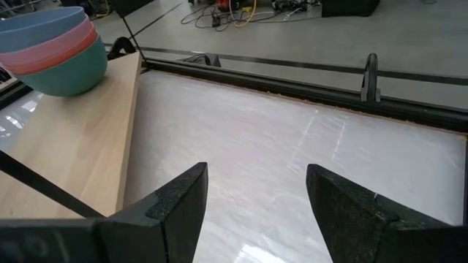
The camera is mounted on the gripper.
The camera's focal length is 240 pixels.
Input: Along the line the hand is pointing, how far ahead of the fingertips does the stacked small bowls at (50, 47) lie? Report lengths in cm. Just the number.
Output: 28.1
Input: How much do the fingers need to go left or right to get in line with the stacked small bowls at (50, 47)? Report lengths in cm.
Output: 29.4 left
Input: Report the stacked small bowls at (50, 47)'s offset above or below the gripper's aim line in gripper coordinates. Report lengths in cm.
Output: 5.3 up
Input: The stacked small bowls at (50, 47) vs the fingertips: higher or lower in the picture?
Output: higher
